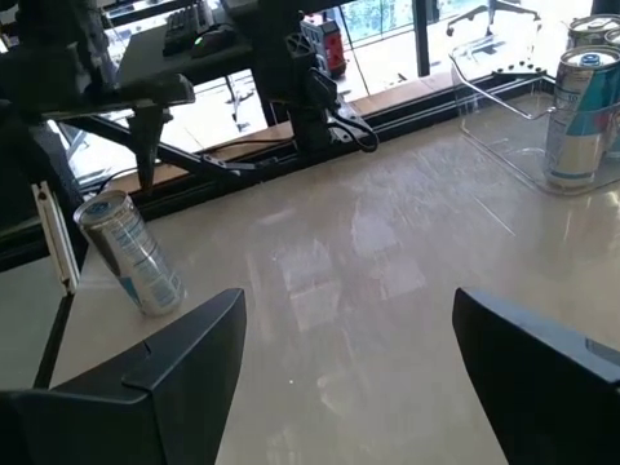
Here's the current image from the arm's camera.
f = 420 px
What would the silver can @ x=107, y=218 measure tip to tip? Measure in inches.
5.7 in
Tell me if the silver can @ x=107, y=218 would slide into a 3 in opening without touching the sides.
Yes
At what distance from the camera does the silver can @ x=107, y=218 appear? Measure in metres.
0.384 m
